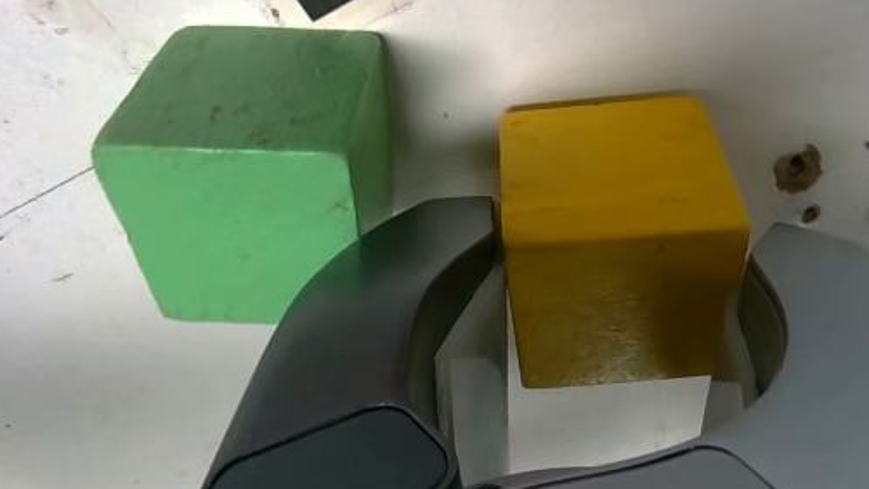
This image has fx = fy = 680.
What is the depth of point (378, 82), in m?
0.12
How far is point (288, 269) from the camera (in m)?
0.12
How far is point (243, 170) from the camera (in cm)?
10.3
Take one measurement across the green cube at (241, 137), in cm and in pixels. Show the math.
Actual span ≈ 5.4 cm
Edge pixels: (241, 26), (241, 323)
Span in the image = 323 − 26 = 297 px
